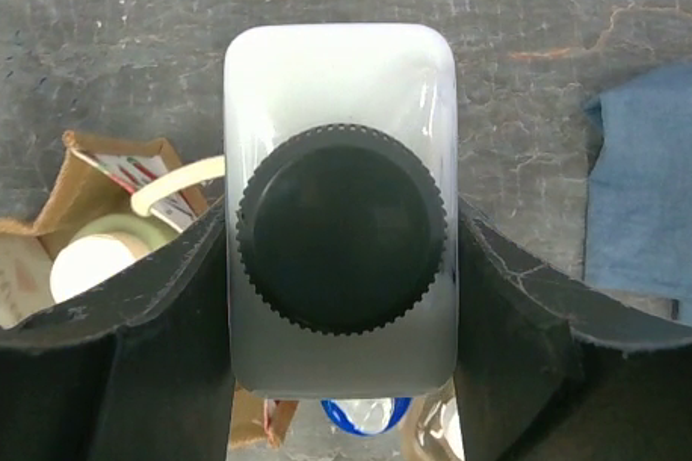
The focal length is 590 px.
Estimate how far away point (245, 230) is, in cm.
10.6
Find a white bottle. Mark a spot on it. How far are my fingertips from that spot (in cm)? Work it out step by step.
Where the fingertips would meet: pixel (344, 212), depth ≈ 14.9 cm
White bottle: pixel (340, 112), depth ≈ 12.0 cm
Ahead = object depth − fingertip depth = 12.0 − 14.9 = -2.9 cm
Right of the fingertips ≈ 0.0 cm
Down from the fingertips ≈ -2.3 cm
Straight-line distance = √(ahead² + right² + down²) = √((-2.9)² + 0.0² + (-2.3)²) = 3.7 cm
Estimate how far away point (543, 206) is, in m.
0.493
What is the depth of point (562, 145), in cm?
49.9
